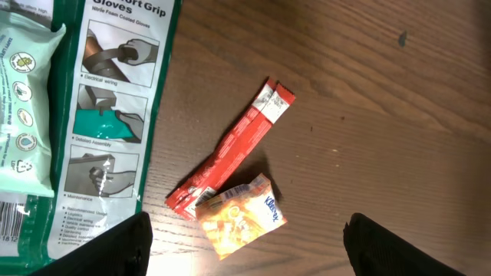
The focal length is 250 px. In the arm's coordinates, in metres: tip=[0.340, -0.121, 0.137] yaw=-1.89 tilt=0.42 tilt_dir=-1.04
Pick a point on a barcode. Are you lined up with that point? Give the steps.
Barcode: at (11, 215)
Spot straight below the gripper: (202, 152)
Gap right in the image ≈ -0.149 m
Gap up in the image ≈ -0.041 m
Image right, in the arm's axes = (cos(yaw), sin(yaw)) = (cos(-1.89), sin(-1.89)) = (-0.314, -0.949)
Image up, in the arm's axes = (-sin(yaw), cos(yaw)) = (0.949, -0.314)
Move = gap right · image right + gap up · image up = -0.149 · (-0.314, -0.949) + (-0.041) · (0.949, -0.314) = (0.008, 0.154) m
New position = tip + move = (0.340, -0.121) + (0.008, 0.154) = (0.348, 0.033) m
Distance to move = √(0.008² + 0.154²) = 0.154 m
Lined up (within 0.02 m)? 0.154 ≥ 0.02, so no
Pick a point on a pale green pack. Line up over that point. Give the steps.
Pale green pack: at (29, 42)
Spot straight below the gripper: (202, 152)
Gap right in the image ≈ -0.112 m
Gap up in the image ≈ 0.084 m
Image right, in the arm's axes = (cos(yaw), sin(yaw)) = (cos(-1.89), sin(-1.89)) = (-0.314, -0.949)
Image up, in the arm's axes = (-sin(yaw), cos(yaw)) = (0.949, -0.314)
Move = gap right · image right + gap up · image up = -0.112 · (-0.314, -0.949) + 0.084 · (0.949, -0.314) = (0.115, 0.080) m
New position = tip + move = (0.340, -0.121) + (0.115, 0.080) = (0.455, -0.041) m
Distance to move = √(0.115² + 0.080²) = 0.140 m
Lined up to begin with (within 0.02 m)? 0.140 ≥ 0.02, so no
